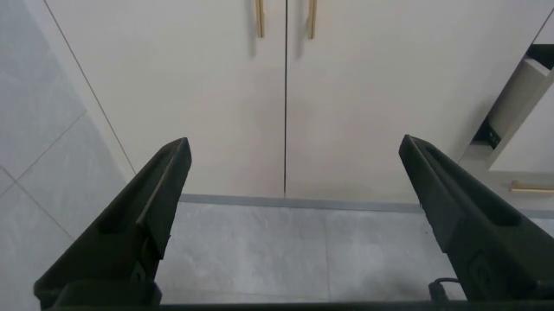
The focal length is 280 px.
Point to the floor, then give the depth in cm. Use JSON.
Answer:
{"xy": [286, 259], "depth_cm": 78.2}

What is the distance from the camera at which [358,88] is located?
537mm

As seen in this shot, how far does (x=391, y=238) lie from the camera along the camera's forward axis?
0.818 metres

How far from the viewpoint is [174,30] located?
0.476m

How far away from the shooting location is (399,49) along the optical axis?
479 millimetres

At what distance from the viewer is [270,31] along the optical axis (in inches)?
18.48

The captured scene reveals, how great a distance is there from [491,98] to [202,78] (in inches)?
21.77

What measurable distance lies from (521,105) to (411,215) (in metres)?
0.457

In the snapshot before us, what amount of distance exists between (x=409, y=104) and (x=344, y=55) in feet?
0.560

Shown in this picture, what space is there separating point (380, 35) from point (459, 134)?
0.299 m

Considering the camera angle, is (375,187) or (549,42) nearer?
(549,42)

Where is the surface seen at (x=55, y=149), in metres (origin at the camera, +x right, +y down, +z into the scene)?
(-0.420, -0.021, 0.538)

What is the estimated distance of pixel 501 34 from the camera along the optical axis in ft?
1.473

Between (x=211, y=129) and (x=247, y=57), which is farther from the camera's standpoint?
(x=211, y=129)

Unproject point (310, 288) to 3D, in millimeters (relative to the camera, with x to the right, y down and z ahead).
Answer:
(93, 335, 727)

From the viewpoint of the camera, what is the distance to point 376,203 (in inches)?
32.44

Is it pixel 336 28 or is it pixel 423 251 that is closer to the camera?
pixel 336 28

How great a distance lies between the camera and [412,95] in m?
0.539

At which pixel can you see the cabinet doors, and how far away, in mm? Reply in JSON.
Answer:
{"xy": [286, 86], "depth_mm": 545}
